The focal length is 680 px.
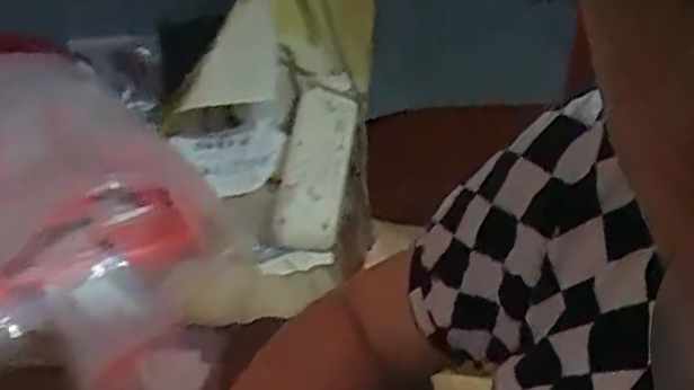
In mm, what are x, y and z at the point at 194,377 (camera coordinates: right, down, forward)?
(-120, 144, 533)

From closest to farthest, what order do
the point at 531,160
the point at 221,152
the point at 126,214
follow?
the point at 531,160, the point at 126,214, the point at 221,152

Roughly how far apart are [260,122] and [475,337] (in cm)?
43.6

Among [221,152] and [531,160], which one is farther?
[221,152]

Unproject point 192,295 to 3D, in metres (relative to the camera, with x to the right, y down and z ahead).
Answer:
(-0.136, 0.089, 0.594)

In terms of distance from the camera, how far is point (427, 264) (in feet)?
1.255

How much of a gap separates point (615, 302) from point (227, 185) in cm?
48.1

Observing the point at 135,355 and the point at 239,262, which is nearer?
the point at 135,355

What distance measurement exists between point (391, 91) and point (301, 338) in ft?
1.443

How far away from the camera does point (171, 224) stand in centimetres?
64.1

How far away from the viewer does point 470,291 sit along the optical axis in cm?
35.3

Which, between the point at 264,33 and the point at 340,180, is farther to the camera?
the point at 264,33

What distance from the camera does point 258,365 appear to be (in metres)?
0.423

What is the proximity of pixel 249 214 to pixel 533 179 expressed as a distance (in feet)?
1.324

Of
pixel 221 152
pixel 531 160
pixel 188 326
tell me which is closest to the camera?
pixel 531 160

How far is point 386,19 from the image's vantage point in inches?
30.27

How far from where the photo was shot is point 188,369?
1.750 ft

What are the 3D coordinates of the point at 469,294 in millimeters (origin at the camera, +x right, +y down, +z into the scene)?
(64, 52, 354)

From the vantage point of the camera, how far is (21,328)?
51.1cm

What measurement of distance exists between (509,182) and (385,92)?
486mm

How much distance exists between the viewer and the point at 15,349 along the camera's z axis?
19.66 inches

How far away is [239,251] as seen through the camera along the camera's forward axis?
2.091ft

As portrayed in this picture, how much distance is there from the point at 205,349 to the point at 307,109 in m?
0.279
